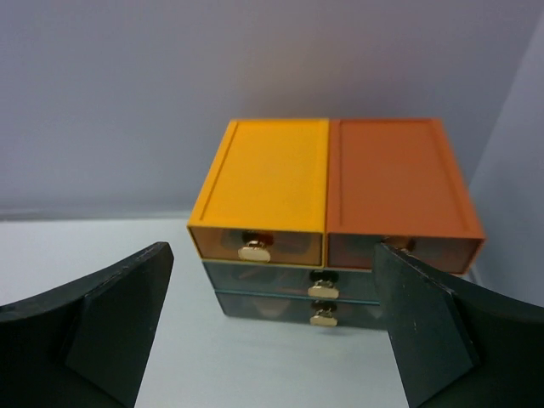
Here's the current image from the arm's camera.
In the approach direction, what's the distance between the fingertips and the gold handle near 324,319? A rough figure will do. 0.11 meters
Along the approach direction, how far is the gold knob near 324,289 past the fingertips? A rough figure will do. 0.12 meters
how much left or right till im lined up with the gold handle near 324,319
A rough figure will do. right 0.08 meters
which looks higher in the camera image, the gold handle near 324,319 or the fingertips the fingertips
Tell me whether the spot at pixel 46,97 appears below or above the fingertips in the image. above
